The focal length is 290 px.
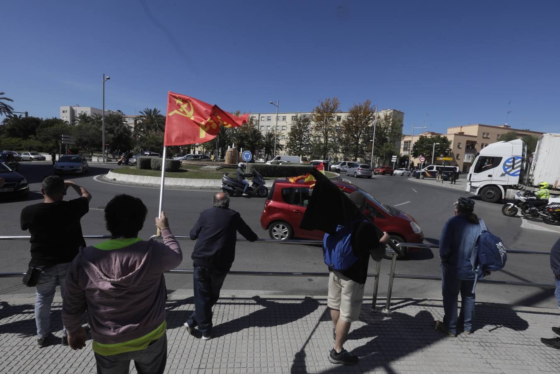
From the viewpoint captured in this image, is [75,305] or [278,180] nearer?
[75,305]

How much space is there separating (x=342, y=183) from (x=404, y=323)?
14.9 feet

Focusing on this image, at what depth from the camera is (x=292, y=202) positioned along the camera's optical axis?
23.4 feet

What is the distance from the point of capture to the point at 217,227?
3090 millimetres

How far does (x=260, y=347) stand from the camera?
3084 mm

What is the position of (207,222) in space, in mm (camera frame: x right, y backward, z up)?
(-773, -3135, -379)

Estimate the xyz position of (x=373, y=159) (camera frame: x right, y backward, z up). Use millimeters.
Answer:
(20544, -64188, 5941)

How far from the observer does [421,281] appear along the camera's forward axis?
5477 mm

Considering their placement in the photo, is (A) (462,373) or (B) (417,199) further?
(B) (417,199)

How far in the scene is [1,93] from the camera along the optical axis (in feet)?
130

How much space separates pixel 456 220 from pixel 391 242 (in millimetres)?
874

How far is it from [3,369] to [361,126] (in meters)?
57.9

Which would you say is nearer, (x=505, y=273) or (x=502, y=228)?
(x=505, y=273)

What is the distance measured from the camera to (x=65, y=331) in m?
2.94

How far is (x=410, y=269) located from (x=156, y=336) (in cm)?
541

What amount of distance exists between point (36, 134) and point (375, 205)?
78.9m

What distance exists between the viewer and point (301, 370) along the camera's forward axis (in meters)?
2.78

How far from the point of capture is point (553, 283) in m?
5.70

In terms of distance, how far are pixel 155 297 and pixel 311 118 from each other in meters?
59.8

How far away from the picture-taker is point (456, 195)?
68.1ft

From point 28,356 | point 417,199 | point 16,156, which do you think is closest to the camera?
point 28,356

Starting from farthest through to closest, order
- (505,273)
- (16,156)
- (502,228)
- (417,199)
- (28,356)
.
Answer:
(16,156) → (417,199) → (502,228) → (505,273) → (28,356)

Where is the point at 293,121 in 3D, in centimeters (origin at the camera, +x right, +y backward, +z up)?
(335, -7075, 1575)
